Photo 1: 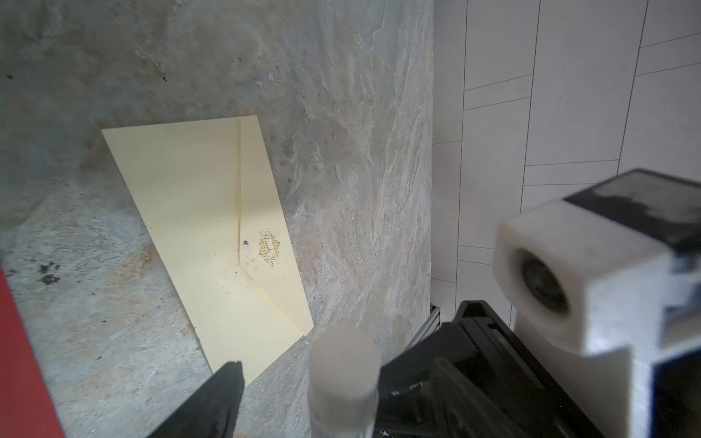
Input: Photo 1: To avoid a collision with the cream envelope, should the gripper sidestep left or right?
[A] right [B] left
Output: [A]
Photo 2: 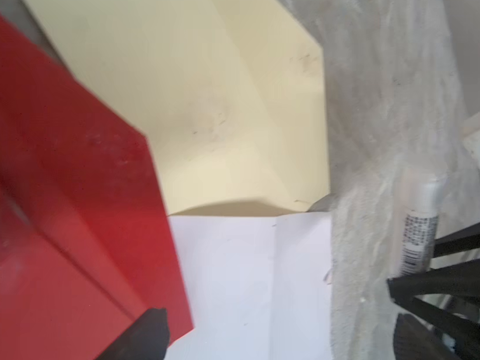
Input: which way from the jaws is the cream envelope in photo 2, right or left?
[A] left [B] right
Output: [A]
